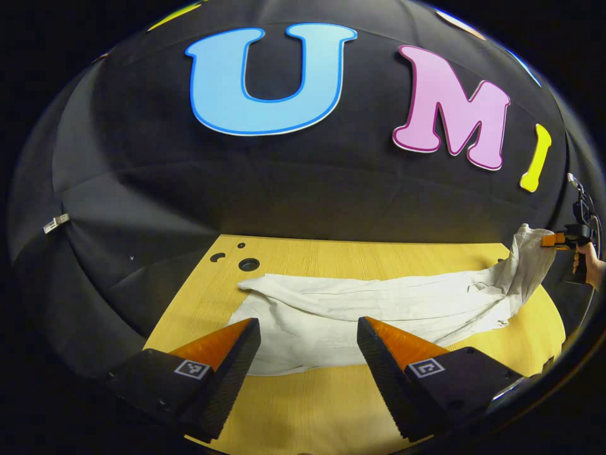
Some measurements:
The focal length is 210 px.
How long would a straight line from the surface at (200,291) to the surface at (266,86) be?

Straight line: 50.4 centimeters.

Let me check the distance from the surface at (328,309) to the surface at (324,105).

Close to 44.2 centimeters.

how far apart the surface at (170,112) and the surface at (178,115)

It's about 2.8 centimeters.

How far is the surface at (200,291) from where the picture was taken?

Its depth is about 40.3 centimeters.

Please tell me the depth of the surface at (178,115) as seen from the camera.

I'd estimate 31.1 centimeters.

